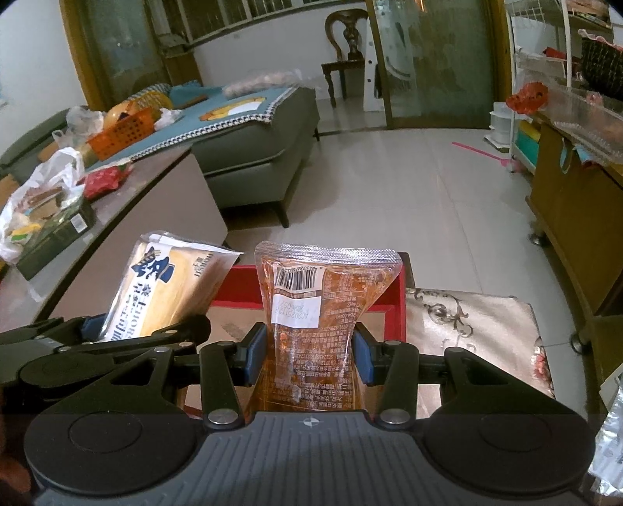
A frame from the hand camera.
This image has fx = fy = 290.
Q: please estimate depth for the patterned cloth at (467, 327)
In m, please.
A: 0.289 m
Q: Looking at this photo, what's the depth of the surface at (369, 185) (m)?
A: 1.095 m
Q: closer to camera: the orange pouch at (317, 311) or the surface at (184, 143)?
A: the orange pouch at (317, 311)
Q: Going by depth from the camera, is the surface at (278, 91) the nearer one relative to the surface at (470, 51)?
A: yes
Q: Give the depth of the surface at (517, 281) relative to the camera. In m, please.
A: 0.609 m
